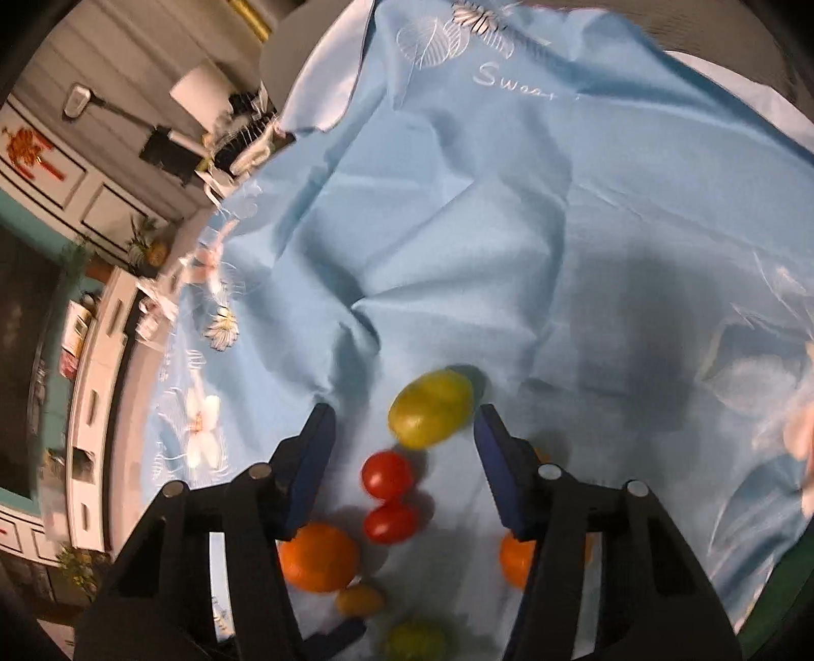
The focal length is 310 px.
If the robot picked up the small yellow fruit near (362, 597), it would carry it to the blue floral cloth near (529, 200) by moving it to the right in the frame.
In this shot, the vertical image direction of the blue floral cloth near (529, 200) with respect to the small yellow fruit near (362, 597) is up.
the on-screen vertical direction for getting the blue floral cloth near (529, 200) to the yellow-green fruit near (433, 407) is down
